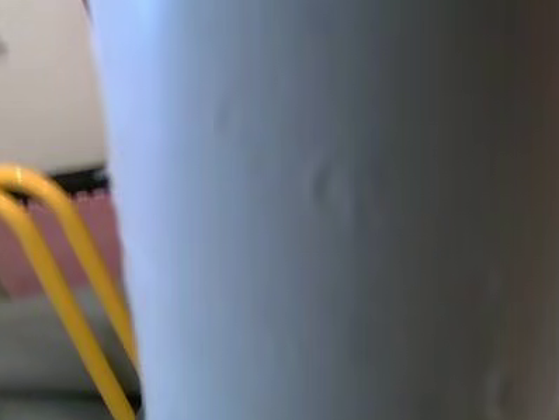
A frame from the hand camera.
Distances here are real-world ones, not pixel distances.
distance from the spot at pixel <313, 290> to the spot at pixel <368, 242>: 0.9 centimeters
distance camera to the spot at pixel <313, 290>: 7.0 centimeters
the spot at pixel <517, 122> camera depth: 6.5 centimeters
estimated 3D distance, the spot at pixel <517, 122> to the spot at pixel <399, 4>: 1.9 centimeters
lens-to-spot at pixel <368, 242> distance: 6.8 centimeters
